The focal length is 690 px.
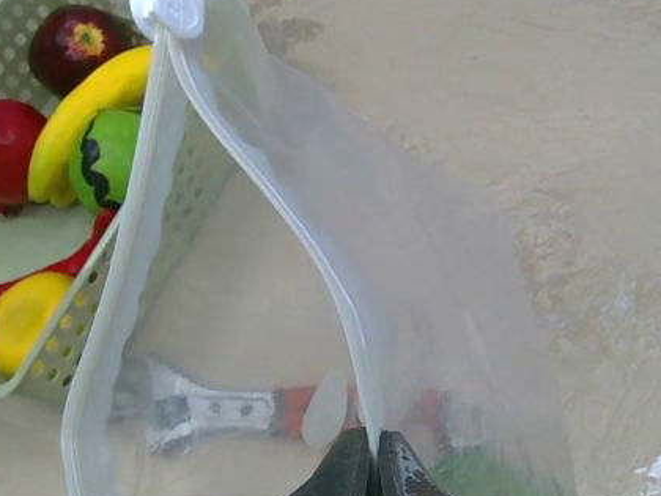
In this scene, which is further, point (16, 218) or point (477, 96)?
point (16, 218)

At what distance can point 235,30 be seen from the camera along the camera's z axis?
0.17 meters

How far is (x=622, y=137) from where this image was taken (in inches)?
17.56

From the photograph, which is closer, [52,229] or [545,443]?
[545,443]

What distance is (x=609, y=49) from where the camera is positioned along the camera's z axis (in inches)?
18.84

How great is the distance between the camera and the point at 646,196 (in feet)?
1.39

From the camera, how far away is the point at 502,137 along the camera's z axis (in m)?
0.47

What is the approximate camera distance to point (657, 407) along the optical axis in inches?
14.49

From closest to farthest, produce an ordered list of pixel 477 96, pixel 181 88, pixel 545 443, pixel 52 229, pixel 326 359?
1. pixel 181 88
2. pixel 545 443
3. pixel 326 359
4. pixel 477 96
5. pixel 52 229

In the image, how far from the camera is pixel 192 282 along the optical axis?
1.572 feet

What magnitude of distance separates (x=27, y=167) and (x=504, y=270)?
0.34 metres

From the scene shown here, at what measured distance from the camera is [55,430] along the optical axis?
458 mm

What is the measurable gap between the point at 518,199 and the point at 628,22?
0.541 ft

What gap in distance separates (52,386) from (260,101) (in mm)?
296

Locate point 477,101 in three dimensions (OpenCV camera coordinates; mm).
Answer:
(106, -105, 487)

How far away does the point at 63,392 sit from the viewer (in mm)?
425

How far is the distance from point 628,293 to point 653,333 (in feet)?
0.09

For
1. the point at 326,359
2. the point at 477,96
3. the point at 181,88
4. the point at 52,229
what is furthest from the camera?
the point at 52,229

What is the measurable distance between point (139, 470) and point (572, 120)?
1.194ft

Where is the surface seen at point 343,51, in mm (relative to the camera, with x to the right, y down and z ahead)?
(12, -153, 539)

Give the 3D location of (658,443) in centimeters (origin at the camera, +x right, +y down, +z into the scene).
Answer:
(18.2, 10.8, 36.0)

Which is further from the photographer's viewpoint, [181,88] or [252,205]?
[252,205]

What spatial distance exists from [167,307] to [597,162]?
30.5 centimetres
